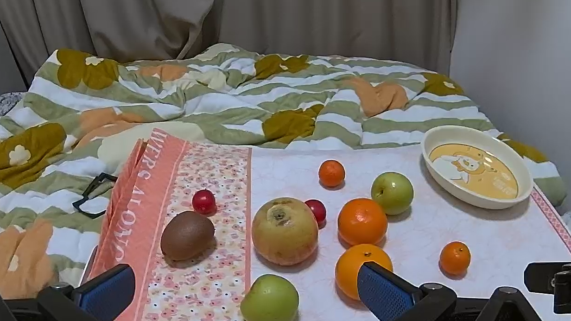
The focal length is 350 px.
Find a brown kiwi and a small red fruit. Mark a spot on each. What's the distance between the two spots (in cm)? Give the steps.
Brown kiwi: at (188, 233), depth ≈ 37.0 cm
Small red fruit: at (203, 200), depth ≈ 43.2 cm
Gap across the image ≈ 3.5 cm
Depth gap = 43.2 - 37.0 = 6.2 cm
Distance = sqrt(gap across the image^2 + depth gap^2) = sqrt(3.5^2 + 6.2^2) = 7.1 cm
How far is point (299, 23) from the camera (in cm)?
145.3
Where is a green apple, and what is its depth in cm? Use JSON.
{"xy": [270, 302], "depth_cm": 28.7}
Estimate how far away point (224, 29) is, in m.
1.450
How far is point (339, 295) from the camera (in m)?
0.336
